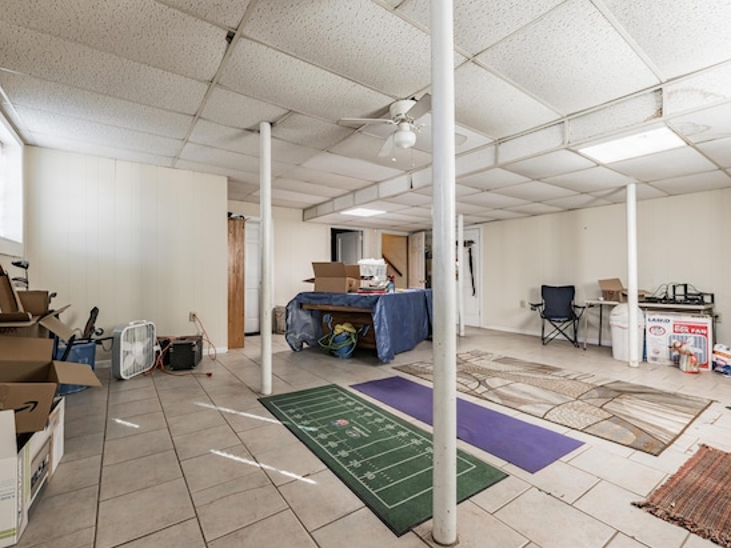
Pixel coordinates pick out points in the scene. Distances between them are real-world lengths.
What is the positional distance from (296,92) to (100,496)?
9.37ft

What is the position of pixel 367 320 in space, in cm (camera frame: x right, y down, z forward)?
(1, 64, 474)

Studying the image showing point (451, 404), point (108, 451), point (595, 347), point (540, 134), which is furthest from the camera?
point (595, 347)

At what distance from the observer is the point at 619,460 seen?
2222 millimetres

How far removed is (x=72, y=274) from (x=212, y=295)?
1.64 metres

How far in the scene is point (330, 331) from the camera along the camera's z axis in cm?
501

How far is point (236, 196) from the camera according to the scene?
5.97m

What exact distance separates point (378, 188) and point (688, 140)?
3.47 meters

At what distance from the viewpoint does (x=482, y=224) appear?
26.3ft

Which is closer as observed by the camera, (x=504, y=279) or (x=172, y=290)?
(x=172, y=290)

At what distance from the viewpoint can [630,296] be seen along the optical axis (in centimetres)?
472

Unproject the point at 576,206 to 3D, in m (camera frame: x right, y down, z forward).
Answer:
(3.65, -1.19, 6.23)

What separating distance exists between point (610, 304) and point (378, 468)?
5.34m

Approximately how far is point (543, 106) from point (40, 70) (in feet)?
12.7

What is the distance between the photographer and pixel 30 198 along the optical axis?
11.9 feet

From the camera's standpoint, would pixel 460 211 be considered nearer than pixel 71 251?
No

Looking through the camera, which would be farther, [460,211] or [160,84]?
[460,211]

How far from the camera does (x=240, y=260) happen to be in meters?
5.35

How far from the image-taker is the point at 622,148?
11.6ft

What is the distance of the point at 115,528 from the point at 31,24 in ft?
8.93

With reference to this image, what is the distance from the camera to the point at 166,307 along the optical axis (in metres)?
4.47

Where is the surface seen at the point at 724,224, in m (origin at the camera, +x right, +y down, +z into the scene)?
(4.90, -0.68, 5.05)

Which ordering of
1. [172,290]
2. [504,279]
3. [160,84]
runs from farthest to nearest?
1. [504,279]
2. [172,290]
3. [160,84]
